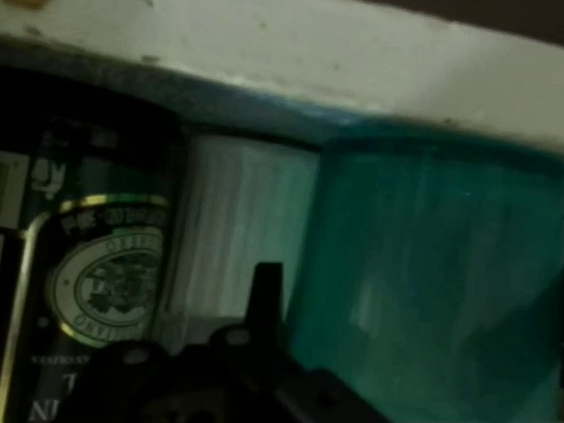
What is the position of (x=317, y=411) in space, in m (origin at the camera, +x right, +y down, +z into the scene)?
(0.005, 0.030, 0.089)

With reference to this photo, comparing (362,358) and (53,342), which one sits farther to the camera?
(53,342)

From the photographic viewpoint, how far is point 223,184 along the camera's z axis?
0.659ft

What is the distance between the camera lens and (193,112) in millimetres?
181

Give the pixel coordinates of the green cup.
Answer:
(431, 281)

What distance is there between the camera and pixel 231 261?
200 mm

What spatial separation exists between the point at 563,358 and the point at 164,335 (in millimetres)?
121

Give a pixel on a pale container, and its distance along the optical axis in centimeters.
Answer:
[246,231], 20.0 centimeters

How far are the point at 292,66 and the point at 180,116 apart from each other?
0.080 m

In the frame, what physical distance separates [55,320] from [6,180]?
39 mm

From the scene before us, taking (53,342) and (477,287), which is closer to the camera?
(477,287)

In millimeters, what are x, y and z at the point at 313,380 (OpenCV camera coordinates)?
(5, 27, 97)

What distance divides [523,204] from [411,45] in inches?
1.67

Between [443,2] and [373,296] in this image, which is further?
[443,2]

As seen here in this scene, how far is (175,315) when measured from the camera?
20.1 cm

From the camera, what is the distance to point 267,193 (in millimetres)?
199

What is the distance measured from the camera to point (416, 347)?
0.127 m

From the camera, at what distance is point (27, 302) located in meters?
0.160

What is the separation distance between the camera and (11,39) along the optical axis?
123mm
